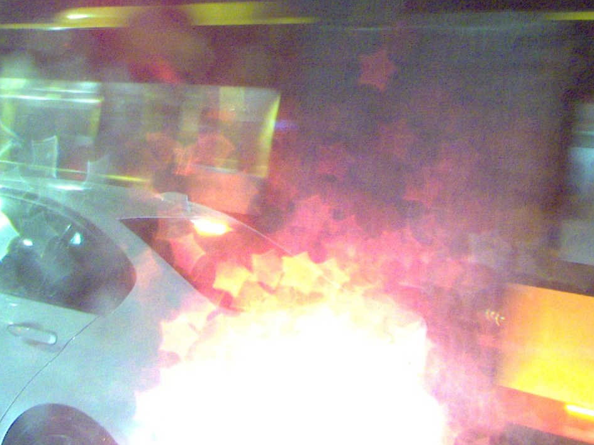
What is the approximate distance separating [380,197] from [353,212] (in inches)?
8.5

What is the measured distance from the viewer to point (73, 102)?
24.3ft

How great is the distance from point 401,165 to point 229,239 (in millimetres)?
1928

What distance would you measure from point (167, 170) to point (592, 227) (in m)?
3.82

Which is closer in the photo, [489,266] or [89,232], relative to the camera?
[89,232]

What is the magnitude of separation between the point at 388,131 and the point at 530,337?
1565mm

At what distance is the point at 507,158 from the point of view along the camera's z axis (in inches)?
169

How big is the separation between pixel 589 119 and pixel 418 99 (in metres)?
1.02

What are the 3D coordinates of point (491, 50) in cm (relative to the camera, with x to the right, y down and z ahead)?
(125, -109, 427)

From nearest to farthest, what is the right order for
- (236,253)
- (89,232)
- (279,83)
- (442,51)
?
1. (89,232)
2. (236,253)
3. (442,51)
4. (279,83)

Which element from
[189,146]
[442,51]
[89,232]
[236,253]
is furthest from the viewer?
[189,146]

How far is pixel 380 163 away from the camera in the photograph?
14.9 ft

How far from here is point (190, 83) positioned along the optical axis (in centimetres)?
507

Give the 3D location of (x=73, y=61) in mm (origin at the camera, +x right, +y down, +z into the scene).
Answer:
(-2066, -1438, 5452)

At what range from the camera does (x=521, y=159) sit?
4.24 m

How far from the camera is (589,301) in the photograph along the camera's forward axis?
4.07m

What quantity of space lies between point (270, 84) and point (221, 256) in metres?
2.18

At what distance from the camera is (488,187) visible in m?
4.29

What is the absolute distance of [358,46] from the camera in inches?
181

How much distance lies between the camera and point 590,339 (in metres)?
4.09

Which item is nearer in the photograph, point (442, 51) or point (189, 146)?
point (442, 51)

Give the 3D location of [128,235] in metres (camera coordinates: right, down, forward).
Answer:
(-0.67, 0.05, 2.40)

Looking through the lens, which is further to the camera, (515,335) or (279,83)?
(279,83)
